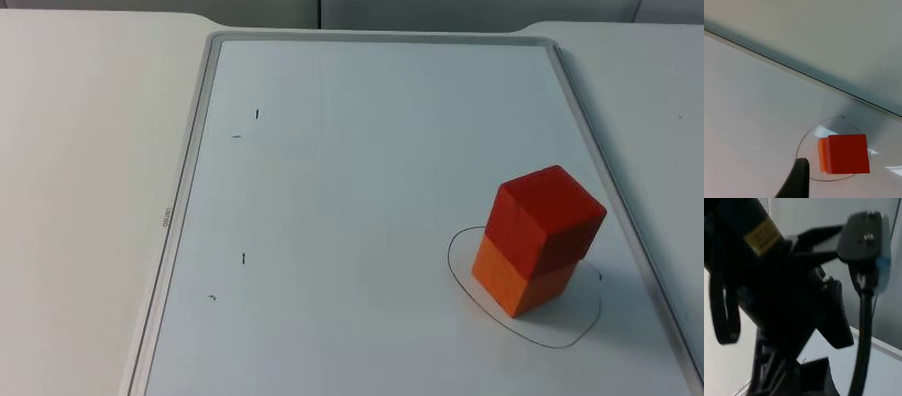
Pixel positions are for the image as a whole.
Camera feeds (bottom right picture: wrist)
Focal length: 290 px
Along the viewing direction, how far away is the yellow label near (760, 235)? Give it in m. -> 0.169
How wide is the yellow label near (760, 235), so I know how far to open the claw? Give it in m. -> 0.015
